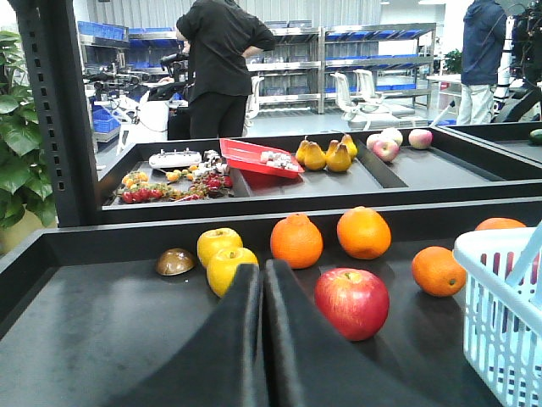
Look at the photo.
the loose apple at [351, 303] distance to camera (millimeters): 525
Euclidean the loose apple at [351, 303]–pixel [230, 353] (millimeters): 480
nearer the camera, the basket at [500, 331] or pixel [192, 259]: basket at [500, 331]
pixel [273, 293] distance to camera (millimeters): 96
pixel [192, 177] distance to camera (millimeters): 1261
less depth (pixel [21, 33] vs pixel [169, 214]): pixel [21, 33]
